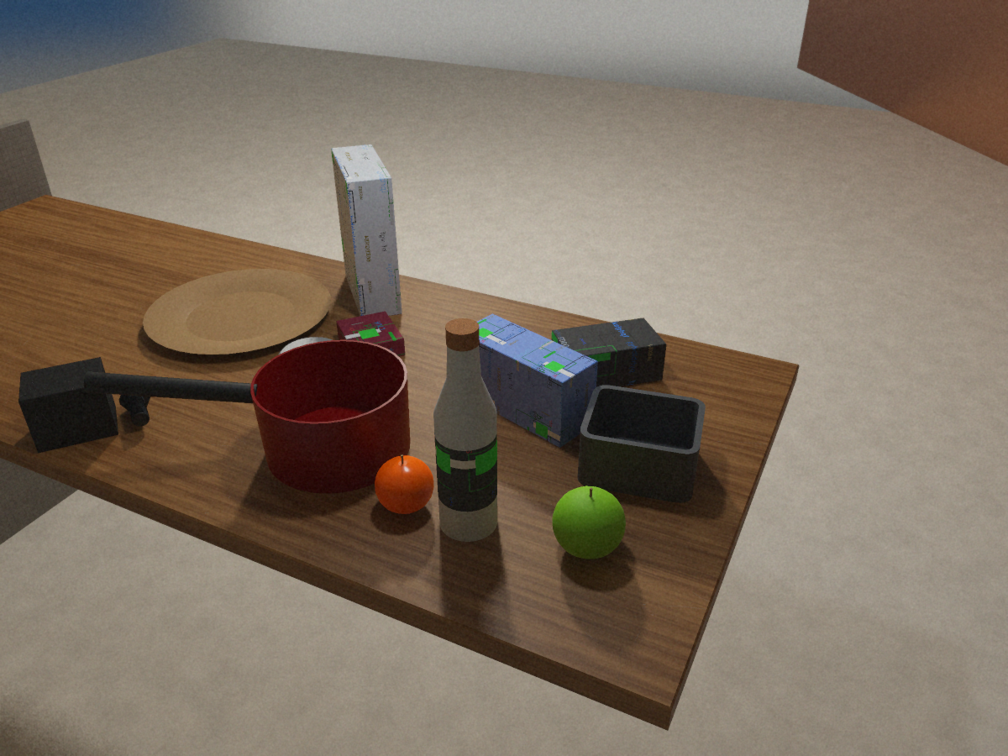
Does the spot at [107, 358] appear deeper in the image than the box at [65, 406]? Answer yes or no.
Yes.
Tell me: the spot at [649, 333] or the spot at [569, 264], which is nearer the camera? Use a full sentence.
Comparing the spot at [649, 333] with the spot at [569, 264], the nearer to the camera is the spot at [649, 333].
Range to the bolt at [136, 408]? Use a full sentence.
From the lens, the bolt at [136, 408] is about 0.99 meters away.
